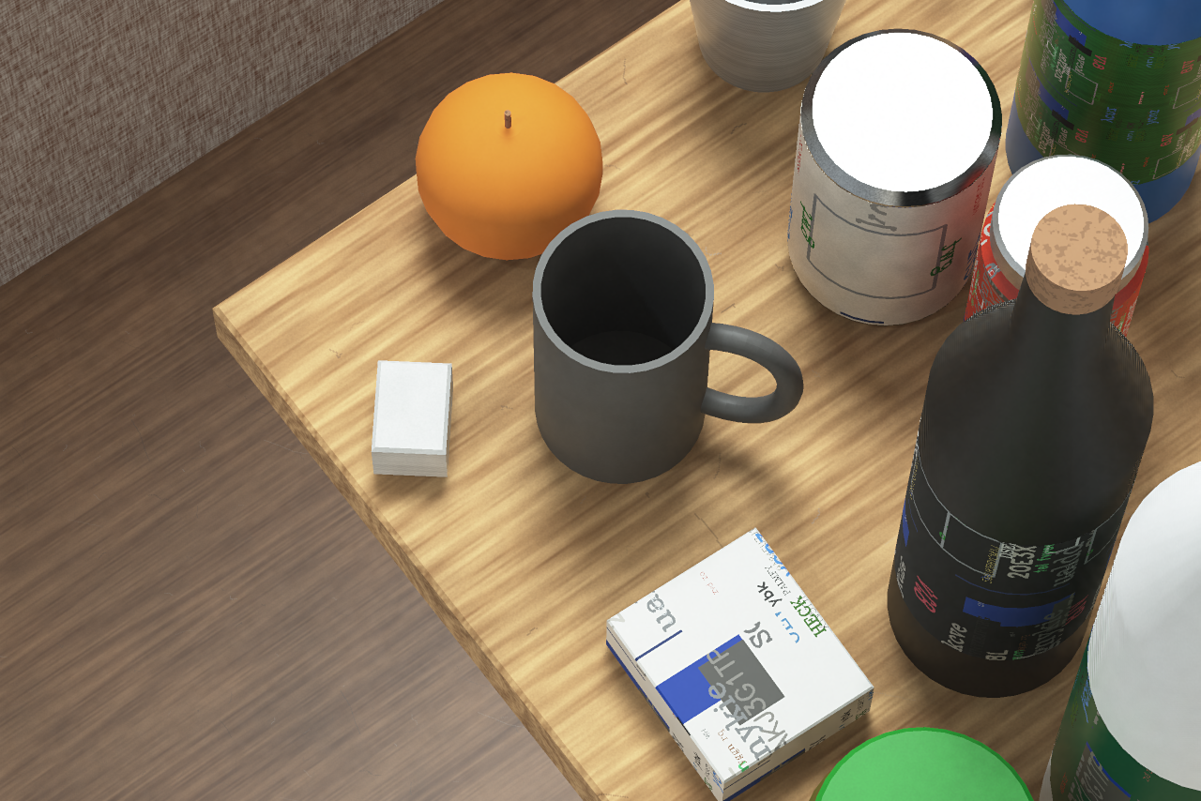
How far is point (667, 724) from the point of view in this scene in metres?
1.498

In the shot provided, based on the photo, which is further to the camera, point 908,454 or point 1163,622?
point 908,454

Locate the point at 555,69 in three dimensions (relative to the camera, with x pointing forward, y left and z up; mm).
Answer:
(2324, 25, 189)

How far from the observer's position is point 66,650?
217.7cm

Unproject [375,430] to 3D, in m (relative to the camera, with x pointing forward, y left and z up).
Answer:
(1.528, 0.085, -0.011)

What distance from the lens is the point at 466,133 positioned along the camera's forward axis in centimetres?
153.4

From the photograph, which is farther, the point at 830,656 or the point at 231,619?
the point at 231,619

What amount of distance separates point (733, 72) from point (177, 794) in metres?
0.695

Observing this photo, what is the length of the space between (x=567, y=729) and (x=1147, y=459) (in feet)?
0.811

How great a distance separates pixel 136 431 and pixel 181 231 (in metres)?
0.125

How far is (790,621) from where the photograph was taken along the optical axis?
4.902 feet

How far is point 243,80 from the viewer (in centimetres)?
225.9

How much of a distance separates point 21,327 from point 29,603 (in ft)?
0.541

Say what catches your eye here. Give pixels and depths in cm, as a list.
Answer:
- box [738, 666]: 148.7 cm
- mug [630, 318]: 155.7 cm

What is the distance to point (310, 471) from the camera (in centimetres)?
222.0

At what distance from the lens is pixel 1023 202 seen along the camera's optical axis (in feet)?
4.763

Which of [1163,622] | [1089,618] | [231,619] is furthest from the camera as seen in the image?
[231,619]

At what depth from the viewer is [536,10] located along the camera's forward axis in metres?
2.340
